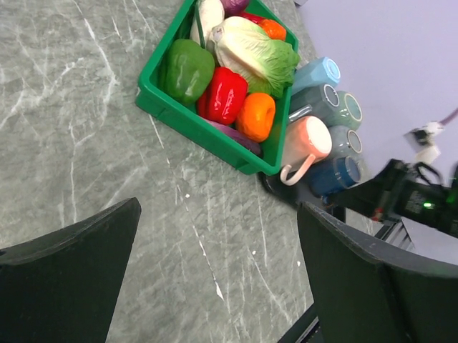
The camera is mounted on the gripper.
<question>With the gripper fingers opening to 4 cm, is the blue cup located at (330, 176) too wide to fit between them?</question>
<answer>yes</answer>
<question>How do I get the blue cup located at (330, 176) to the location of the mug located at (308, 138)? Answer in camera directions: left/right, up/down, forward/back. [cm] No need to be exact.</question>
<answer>4 cm to the left, 6 cm up, 1 cm back</answer>
